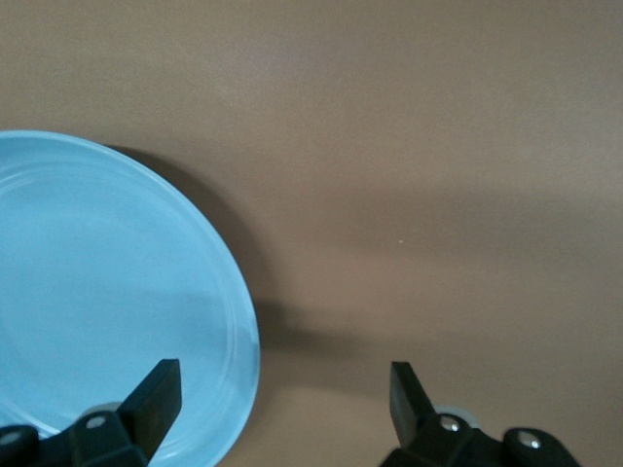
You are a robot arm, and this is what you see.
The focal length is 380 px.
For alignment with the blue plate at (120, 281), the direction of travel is left.
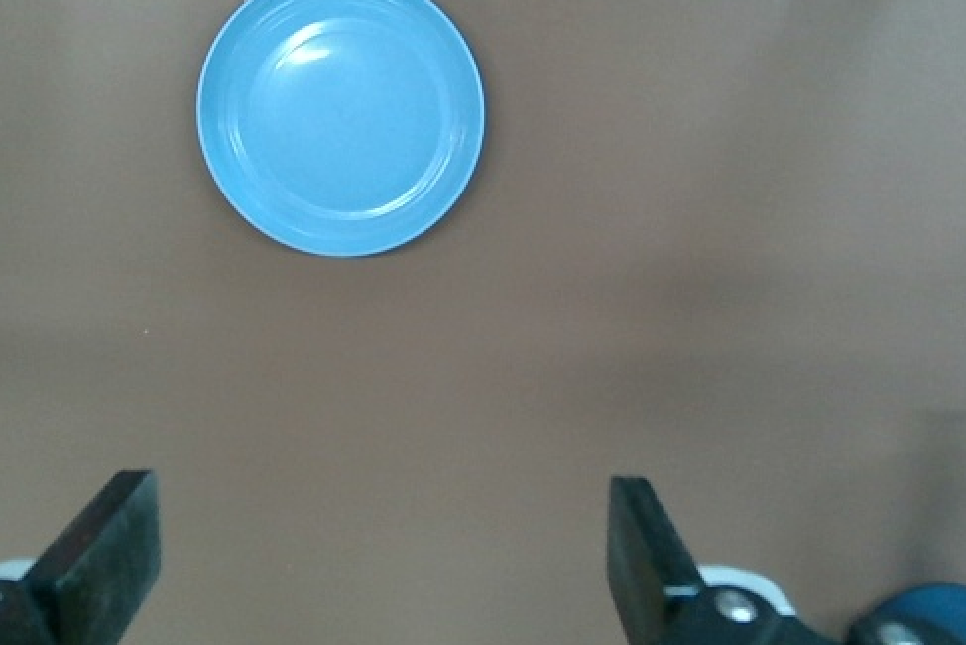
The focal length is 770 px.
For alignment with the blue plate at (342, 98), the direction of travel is left.
